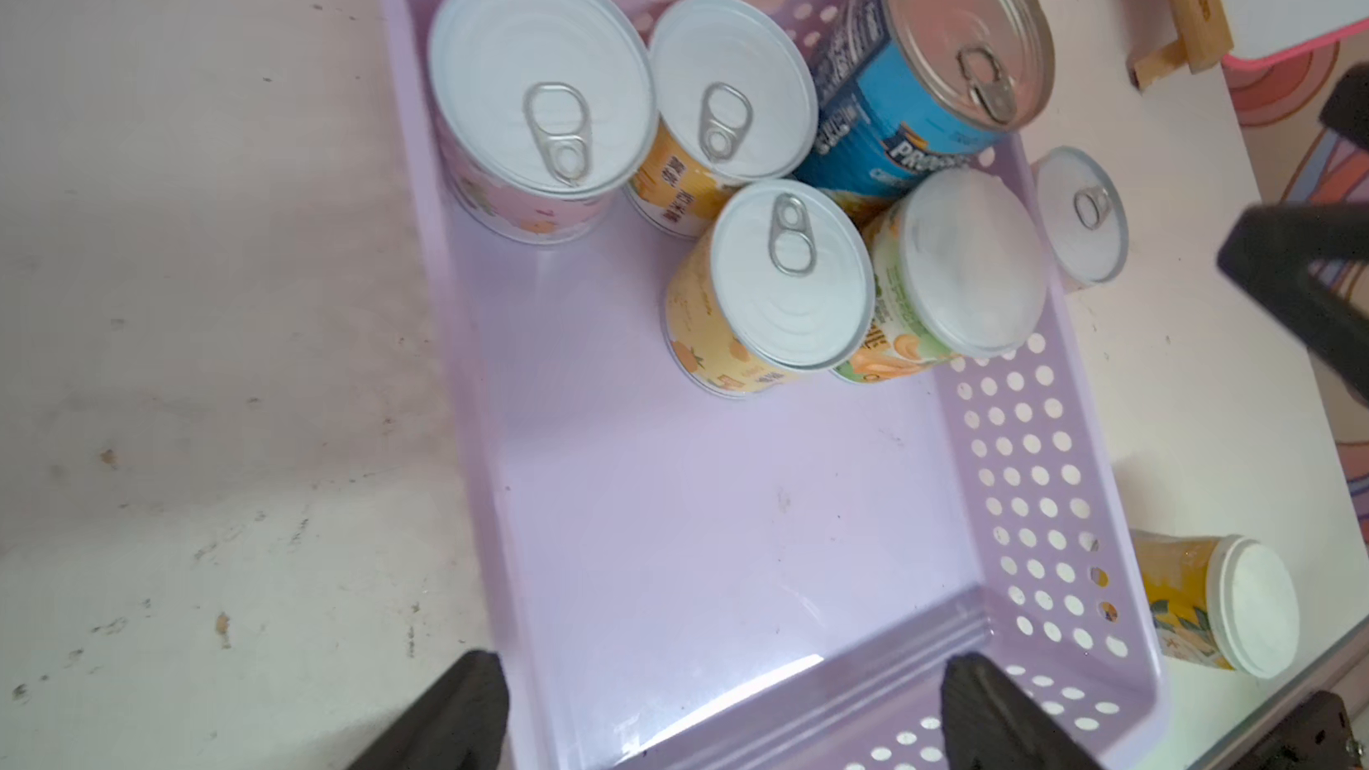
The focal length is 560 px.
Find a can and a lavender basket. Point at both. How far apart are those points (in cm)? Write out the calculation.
Can: at (937, 59), depth ≈ 20.5 cm
Lavender basket: at (744, 566), depth ≈ 25.5 cm
Difference in the image plane ≈ 20.4 cm
Depth difference = 25.5 − 20.5 = 5.0 cm
Total distance = √(difference in the image plane² + depth difference²) = √(20.4² + 5.0²) = 21.0 cm
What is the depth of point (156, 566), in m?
0.178
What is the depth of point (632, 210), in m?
0.262
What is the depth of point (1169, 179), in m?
0.455
